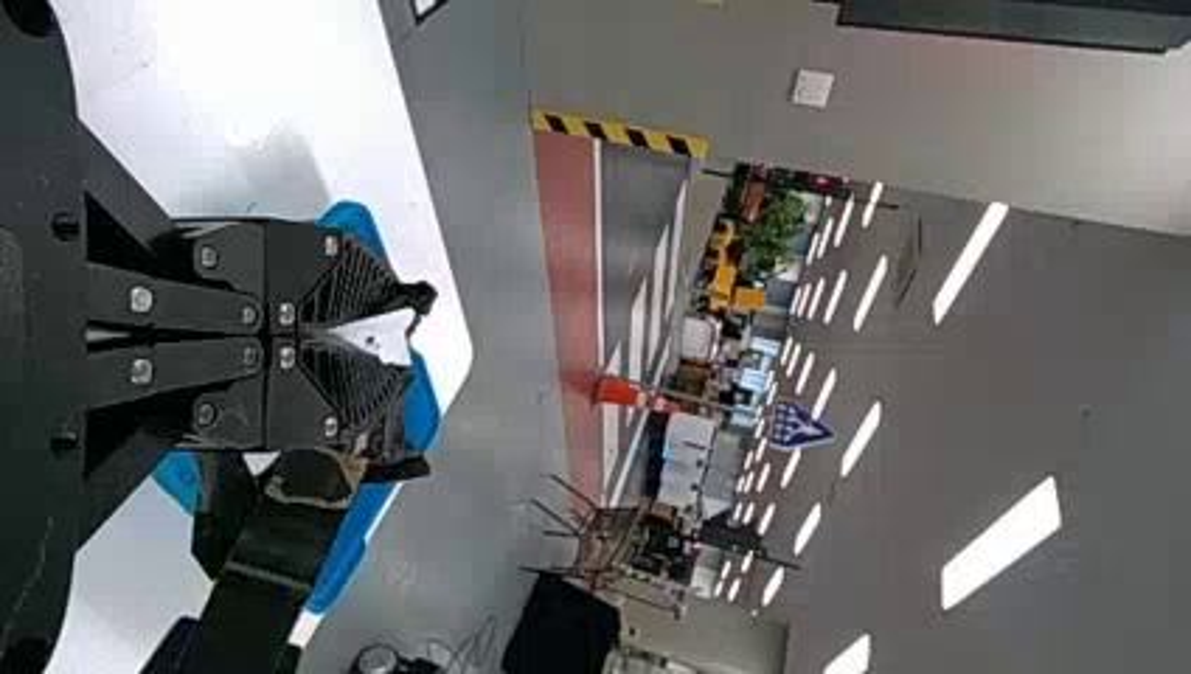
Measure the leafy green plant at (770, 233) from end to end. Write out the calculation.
Real span ≈ 137.3 cm
Endpoints: (759, 280), (779, 198)
Span in pixels = sqrt((779 - 759)^2 + (280 - 198)^2) = 84 px
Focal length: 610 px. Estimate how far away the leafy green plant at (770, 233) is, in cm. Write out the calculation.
Depth = focal length * real span / span in pixels = 610 * 137.3 / 84 = 997.1 cm
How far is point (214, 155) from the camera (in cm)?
42.5
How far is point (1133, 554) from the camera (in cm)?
229.4
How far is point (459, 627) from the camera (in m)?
3.48
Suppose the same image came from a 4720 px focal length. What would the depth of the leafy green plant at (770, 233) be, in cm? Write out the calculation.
Depth = focal length * real span / span in pixels = 4720 * 137.3 / 84 = 7715.0 cm
